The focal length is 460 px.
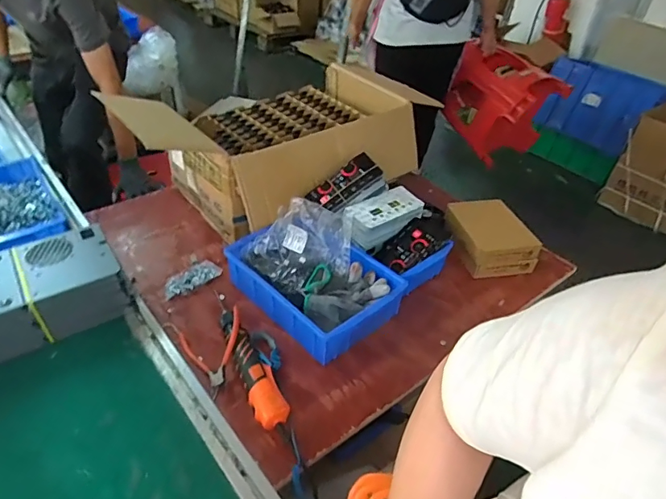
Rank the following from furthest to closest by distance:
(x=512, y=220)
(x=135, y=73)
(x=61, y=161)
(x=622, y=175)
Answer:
1. (x=622, y=175)
2. (x=135, y=73)
3. (x=61, y=161)
4. (x=512, y=220)

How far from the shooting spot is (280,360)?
2.472ft

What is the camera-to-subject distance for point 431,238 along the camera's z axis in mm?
898

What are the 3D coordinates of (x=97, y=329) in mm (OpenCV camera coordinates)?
(-397, 136, 758)

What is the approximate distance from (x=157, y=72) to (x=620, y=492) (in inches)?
86.78

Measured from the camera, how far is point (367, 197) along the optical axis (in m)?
0.935

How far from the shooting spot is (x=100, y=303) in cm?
74.2

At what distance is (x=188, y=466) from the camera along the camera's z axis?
589mm

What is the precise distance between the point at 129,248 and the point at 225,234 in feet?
0.670

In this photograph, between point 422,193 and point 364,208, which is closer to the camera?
point 364,208

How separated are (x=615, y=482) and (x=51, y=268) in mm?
784

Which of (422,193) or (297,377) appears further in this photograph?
(422,193)

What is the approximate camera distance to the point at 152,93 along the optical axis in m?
2.126

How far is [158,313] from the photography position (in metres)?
0.825

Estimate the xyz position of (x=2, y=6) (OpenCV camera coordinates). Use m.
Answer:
(-0.961, -0.699, 1.358)

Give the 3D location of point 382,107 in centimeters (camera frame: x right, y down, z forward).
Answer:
(12.4, -35.7, 120.8)

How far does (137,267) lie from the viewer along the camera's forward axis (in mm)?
930

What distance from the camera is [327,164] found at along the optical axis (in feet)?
3.287

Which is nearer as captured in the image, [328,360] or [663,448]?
[663,448]

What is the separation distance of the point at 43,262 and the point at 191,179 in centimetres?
36.0

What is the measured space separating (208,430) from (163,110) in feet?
2.038

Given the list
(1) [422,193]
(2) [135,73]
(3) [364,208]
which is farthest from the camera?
(2) [135,73]

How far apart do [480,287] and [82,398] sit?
0.734 metres
